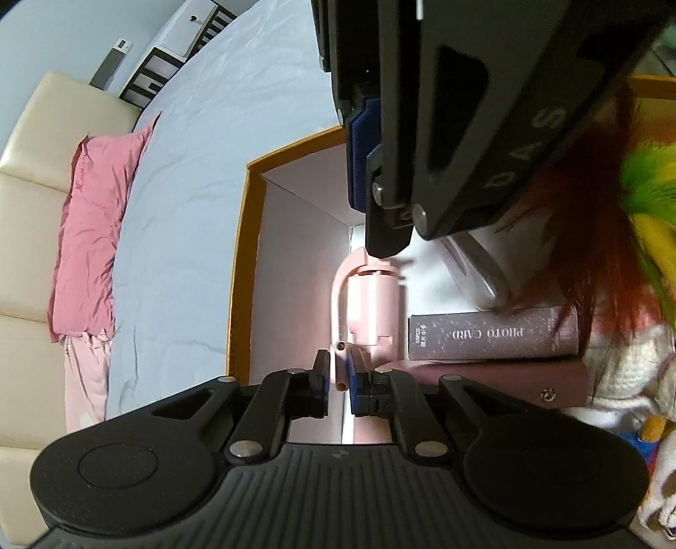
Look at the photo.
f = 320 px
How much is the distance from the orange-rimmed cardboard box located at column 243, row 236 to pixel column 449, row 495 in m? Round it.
About 0.15 metres.
